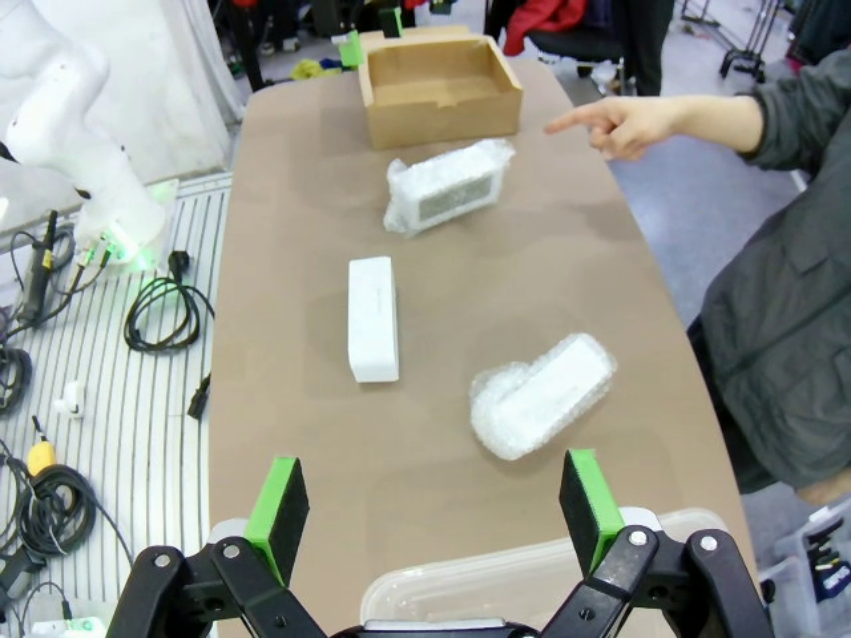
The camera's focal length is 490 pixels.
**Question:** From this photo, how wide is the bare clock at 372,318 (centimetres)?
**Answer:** 5.1 cm

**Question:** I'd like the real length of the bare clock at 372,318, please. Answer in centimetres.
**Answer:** I'd put the bare clock at 372,318 at 13.8 cm.

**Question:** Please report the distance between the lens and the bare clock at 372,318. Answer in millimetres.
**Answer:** About 505 mm.

